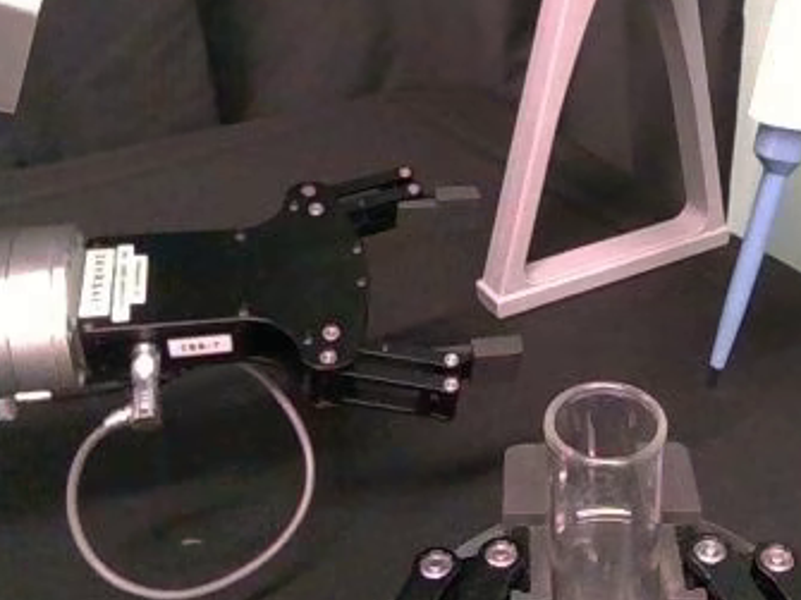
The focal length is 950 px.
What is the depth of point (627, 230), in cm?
59.8
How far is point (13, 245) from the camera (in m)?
0.308
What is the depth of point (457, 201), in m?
0.385
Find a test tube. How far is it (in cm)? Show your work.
Pixel: (603, 429)
Opposite edges: (551, 523), (658, 523)
Size in the image = 658 - 551 = 107 px
Physical size ≈ 1.6 cm
Distance = focal length × physical size / size in the image = 950 × 1.6 / 107 = 14.2 cm
